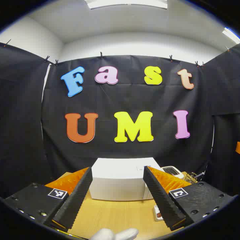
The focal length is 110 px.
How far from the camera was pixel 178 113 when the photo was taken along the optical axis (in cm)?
84.6

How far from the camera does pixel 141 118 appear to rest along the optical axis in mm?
878

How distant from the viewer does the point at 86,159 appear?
818 mm

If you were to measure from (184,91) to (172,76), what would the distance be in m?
0.20

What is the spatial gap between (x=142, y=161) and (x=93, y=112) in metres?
0.58

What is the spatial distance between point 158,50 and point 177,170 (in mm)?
1354

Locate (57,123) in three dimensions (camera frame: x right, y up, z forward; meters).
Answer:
(-0.555, -0.029, 0.832)

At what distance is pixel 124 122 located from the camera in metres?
0.87

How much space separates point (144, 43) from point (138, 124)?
113.2 cm

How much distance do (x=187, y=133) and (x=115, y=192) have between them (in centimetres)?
81.0

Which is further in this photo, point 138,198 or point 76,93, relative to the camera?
point 76,93

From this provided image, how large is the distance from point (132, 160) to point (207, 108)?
3.129 feet

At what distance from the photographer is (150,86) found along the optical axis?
89.4cm

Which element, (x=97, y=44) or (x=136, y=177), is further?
(x=97, y=44)

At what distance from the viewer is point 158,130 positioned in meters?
0.86

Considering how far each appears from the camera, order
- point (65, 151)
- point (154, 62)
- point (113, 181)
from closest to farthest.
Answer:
point (113, 181), point (65, 151), point (154, 62)

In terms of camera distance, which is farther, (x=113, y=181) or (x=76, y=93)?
(x=76, y=93)

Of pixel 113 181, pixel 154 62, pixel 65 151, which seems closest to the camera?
pixel 113 181

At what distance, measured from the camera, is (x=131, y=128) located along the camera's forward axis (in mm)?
867

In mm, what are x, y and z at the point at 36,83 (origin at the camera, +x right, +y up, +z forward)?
(-778, 395, 705)

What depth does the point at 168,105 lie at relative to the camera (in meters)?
0.87

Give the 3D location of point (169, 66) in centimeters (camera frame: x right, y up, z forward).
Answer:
(52.3, 64.2, 90.2)

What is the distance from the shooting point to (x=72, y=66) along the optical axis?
2.945ft
